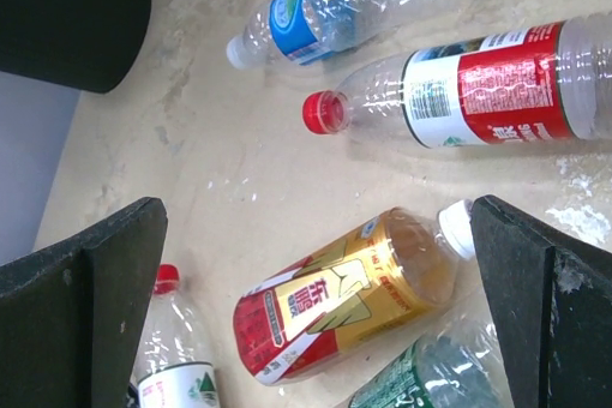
Which of the green label at (389, 406) or the red-and-white label at (180, 406) could a straight wire from the camera reach only using the longer length?
The red-and-white label.
Going from the bottom of the image toward the top, which do you get to later: the red cap at (325, 103) or the red-and-white label at (180, 406)?
The red cap.
Does a tool sliding straight from the red-and-white label at (180, 406) to the red cap at (325, 103) move toward the image's right edge?
Yes.
Suppose a toss meant for the red-and-white label at (180, 406) hit the red cap at (325, 103) instead. Did it go wide to the left or right of the target, as seen by the camera?
Right.
